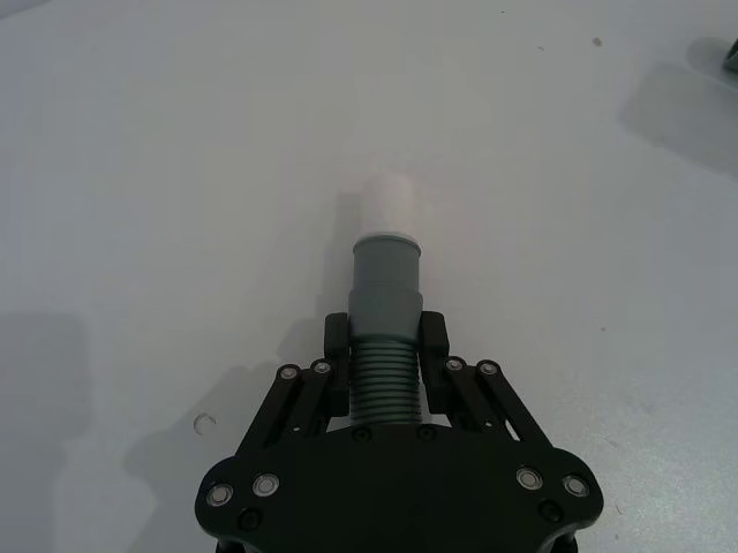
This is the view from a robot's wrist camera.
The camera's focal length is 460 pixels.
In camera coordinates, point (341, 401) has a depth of 146 millimeters.
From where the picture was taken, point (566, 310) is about 184 millimeters away.
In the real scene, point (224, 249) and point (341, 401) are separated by 91 millimeters, point to point.
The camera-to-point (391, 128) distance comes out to 212 millimeters.
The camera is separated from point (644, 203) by 205 millimeters.
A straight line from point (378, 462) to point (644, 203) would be 176 millimeters long.
